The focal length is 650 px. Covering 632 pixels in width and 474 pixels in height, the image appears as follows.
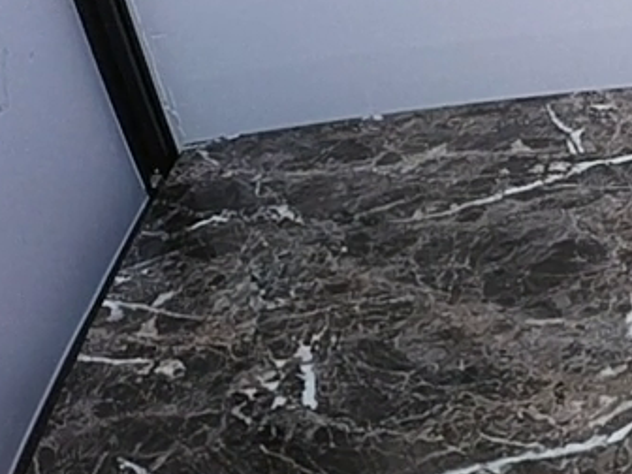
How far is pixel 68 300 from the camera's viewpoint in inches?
16.57

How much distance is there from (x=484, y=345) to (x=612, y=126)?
0.685ft

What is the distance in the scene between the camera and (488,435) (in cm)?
23.8

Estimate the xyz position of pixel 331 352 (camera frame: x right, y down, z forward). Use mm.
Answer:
(7, 53, 294)

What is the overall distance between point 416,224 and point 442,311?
0.236 ft

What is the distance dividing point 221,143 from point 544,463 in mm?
355

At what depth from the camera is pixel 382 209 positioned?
377mm

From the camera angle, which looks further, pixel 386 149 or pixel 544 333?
pixel 386 149

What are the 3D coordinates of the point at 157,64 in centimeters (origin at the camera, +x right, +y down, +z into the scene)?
(-13.2, -14.1, 51.0)

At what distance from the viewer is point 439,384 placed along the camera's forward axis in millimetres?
265

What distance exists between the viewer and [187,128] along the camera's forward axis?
21.32 inches

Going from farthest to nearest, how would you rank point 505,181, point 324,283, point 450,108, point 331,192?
point 450,108 > point 331,192 > point 505,181 > point 324,283

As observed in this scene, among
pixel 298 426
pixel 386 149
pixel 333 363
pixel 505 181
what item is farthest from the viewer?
pixel 386 149

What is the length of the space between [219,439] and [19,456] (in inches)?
6.17

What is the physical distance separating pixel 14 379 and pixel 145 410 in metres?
0.117

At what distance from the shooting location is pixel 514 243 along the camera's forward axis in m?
0.325

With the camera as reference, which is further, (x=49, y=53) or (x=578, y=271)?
(x=49, y=53)

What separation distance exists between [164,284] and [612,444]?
0.253 meters

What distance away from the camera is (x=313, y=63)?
0.493 meters

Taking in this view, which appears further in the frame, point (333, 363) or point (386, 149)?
point (386, 149)

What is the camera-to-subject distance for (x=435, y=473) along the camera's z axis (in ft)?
0.755

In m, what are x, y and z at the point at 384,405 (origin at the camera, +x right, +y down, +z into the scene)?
(0.028, 0.070, 0.263)

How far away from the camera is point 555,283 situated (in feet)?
0.966
